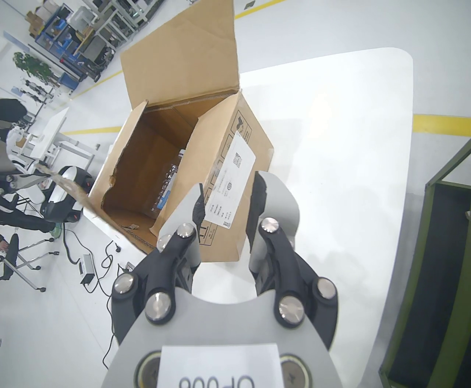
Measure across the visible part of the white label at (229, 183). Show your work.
Actual span ≈ 12.6 cm
Opposite edges: (215, 223), (245, 142)
Apparent span = sqrt((245 - 215)^2 + (223 - 142)^2) = 86 px
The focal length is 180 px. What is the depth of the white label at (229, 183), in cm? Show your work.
Distance = focal length * actual span / apparent span = 180 * 12.6 / 86 = 26.4 cm
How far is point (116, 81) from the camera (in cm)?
327.3
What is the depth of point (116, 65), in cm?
370.9
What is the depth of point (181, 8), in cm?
296.0
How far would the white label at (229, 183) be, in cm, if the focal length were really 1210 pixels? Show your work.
Distance = focal length * actual span / apparent span = 1210 * 12.6 / 86 = 177.3 cm
